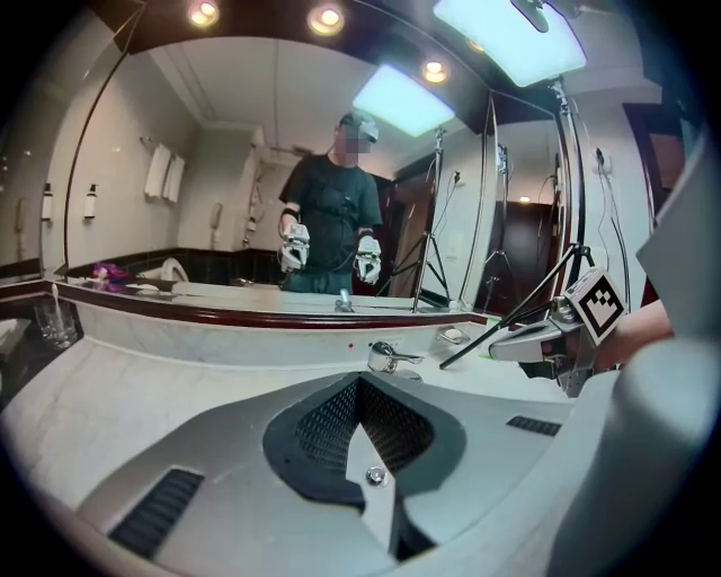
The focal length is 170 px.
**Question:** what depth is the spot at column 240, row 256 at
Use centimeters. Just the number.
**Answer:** 163.3

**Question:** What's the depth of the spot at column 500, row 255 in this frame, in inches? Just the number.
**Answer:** 27.7

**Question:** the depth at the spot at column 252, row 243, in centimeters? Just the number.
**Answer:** 185.7

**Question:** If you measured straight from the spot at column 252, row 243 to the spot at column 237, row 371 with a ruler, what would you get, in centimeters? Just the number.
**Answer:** 200.3

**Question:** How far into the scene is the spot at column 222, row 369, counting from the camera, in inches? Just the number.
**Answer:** 10.8

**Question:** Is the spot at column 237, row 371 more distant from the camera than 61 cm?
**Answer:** no

